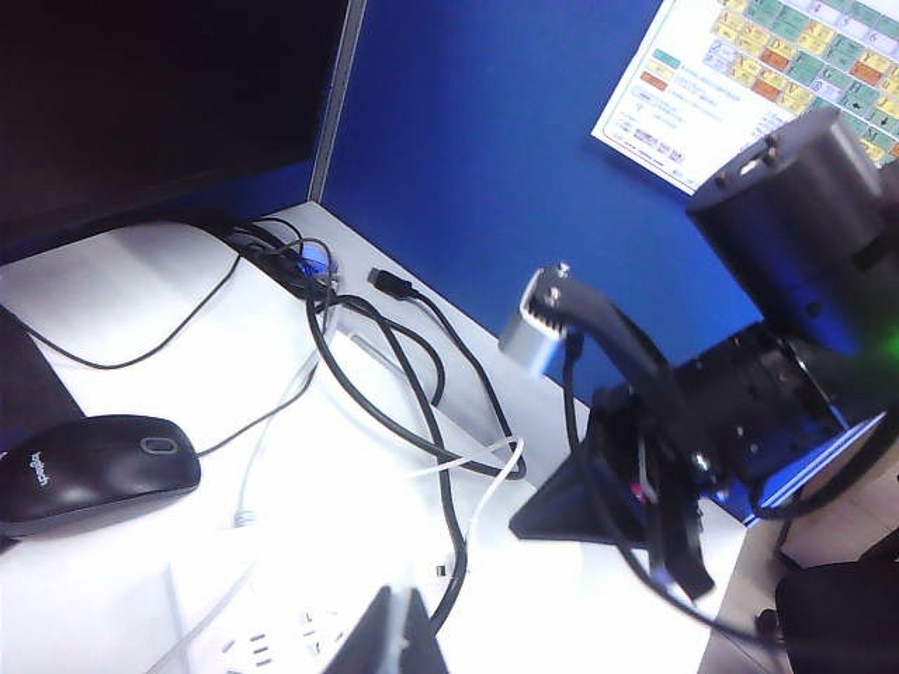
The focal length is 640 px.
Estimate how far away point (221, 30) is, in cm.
32.2
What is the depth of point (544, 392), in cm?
66.0
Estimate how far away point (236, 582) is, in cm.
34.1
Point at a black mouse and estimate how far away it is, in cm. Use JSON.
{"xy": [82, 469], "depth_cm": 34.0}
